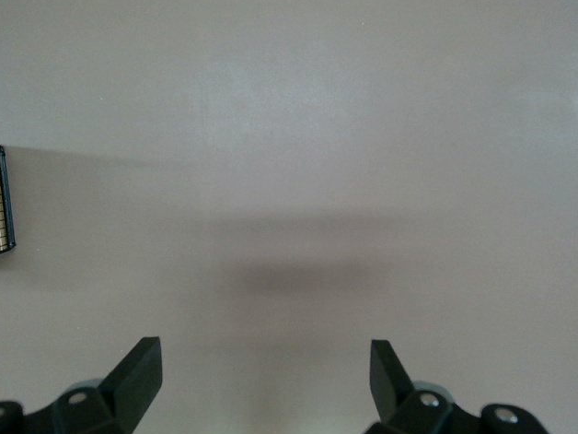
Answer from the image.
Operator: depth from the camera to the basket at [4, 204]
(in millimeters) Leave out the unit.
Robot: 533
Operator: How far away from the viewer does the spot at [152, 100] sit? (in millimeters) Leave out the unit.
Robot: 520
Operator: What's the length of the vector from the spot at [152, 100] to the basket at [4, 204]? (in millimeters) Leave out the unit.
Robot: 272
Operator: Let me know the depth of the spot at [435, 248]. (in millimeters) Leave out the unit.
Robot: 563
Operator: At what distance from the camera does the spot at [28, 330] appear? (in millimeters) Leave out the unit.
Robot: 578
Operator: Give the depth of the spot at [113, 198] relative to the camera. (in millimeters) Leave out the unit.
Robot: 543
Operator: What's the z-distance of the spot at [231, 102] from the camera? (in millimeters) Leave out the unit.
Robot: 521
